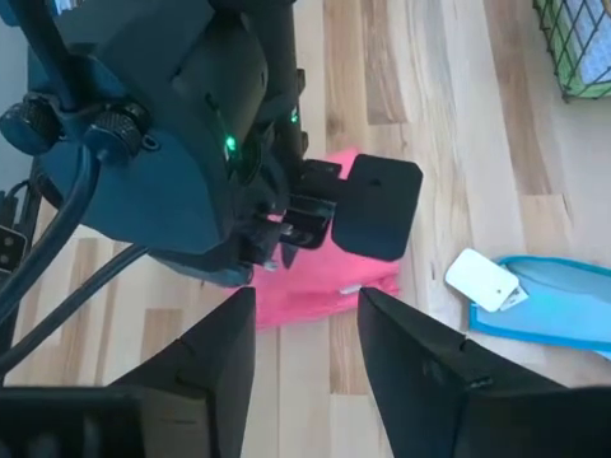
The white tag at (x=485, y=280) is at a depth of 0.360 m.
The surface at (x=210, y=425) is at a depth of 0.059 m.
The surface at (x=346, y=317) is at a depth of 0.376 m.
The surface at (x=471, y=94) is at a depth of 0.438 m.
